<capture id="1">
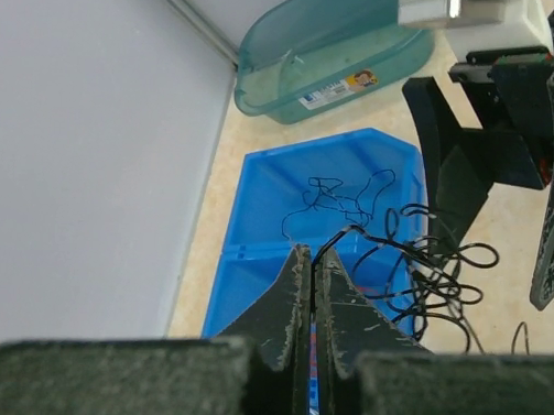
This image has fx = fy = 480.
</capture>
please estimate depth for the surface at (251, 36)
~91.0cm
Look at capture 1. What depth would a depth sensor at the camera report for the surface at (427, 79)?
~27.8cm
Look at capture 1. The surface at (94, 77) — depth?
~78.4cm
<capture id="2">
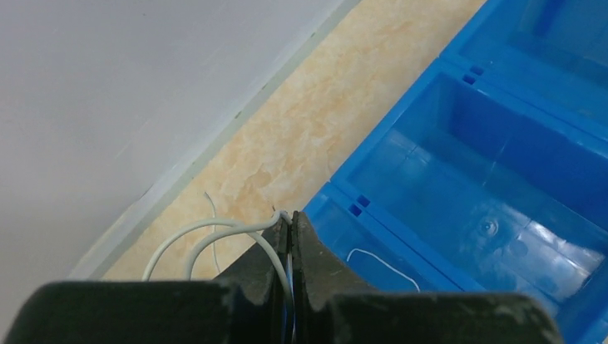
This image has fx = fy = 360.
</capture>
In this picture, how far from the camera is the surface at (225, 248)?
~45.4cm
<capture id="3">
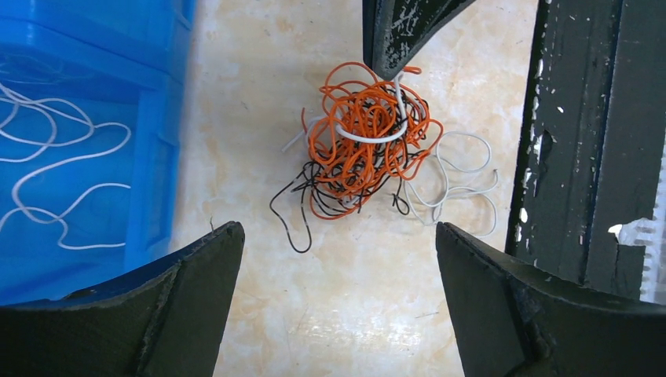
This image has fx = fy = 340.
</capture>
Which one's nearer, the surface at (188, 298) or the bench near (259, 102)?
the surface at (188, 298)
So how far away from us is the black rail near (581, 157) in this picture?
~28.8cm
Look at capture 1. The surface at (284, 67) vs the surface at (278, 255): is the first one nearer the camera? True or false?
false
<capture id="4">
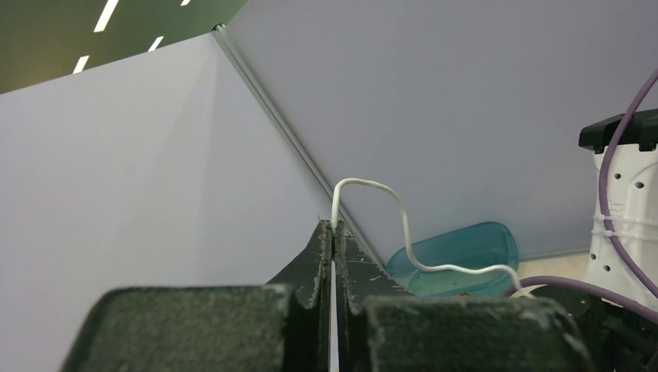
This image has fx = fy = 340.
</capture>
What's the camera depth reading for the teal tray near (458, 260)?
~99.2cm
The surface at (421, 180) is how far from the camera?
~95.8cm
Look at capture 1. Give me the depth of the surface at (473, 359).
~3.2cm
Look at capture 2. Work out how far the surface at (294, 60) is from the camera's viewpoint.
~51.9cm
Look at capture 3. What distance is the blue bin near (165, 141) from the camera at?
~22.4cm
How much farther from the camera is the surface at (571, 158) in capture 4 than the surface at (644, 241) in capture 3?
46.9cm
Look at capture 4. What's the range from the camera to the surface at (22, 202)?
~54.9cm
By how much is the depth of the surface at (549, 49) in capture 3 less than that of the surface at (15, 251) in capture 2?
12.7cm
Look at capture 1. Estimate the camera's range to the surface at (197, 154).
~94.3cm
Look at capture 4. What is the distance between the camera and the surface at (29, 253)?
~53.9cm
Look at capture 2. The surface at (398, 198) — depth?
~41.0cm
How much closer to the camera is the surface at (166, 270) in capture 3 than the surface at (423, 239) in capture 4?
97.4cm
